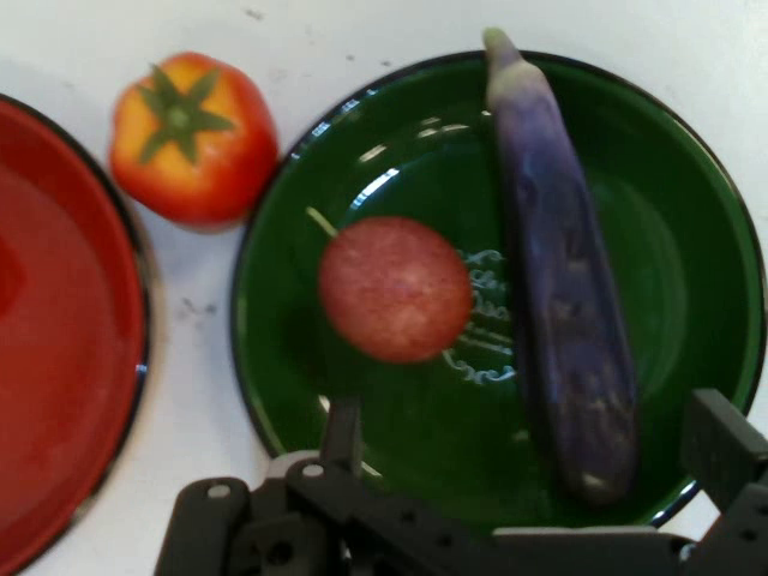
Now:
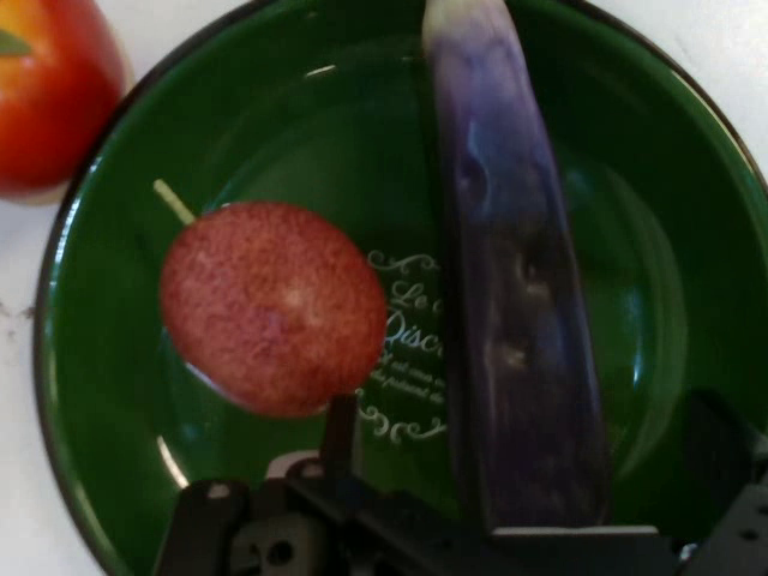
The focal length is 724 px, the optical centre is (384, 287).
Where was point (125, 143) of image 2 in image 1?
[286, 183]
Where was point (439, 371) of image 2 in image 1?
[509, 332]
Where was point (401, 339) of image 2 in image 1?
[479, 310]
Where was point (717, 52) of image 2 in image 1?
[696, 93]
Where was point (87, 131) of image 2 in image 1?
[261, 177]
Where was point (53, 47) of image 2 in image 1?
[243, 123]
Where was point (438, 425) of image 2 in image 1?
[510, 371]
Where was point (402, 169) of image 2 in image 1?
[473, 191]
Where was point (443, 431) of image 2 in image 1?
[514, 375]
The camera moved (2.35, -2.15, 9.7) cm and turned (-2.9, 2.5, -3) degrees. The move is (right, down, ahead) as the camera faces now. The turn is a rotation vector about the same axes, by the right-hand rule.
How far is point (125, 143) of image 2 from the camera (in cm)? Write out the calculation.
Match in image 1: (286, 183)
Lens distortion: small
Corrected for the turn = (286, 183) rotated by (2.9, -2.5, 3) degrees = (259, 139)
Parallax in x = 259 - 125 = 134 px
Pixels from centre = 259 - 384 = -125 px
Depth = (focal length * move right - pixels from centre * move ahead) / parallax = (724 * 2.35 - (-125) * 9.7) / 134 = (1701.4 - (-1212.5)) / 134 = 2913.9 / 134 = 21.7 cm
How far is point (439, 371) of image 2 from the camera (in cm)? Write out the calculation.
Match in image 1: (509, 332)
Lens distortion: small
Corrected for the turn = (509, 332) rotated by (2.9, -2.5, 3) degrees = (475, 301)
Parallax in y = 301 - 371 = -70 px
Pixels from centre = 301 - 287 = 14 px
Depth = (focal length * move down - pixels from centre * move ahead) / parallax = (724 * (-2.15) - 14 * 9.7) / (-70) = (-1556.6 - 135.8) / (-70) = -1692.4 / (-70) = 24.2 cm
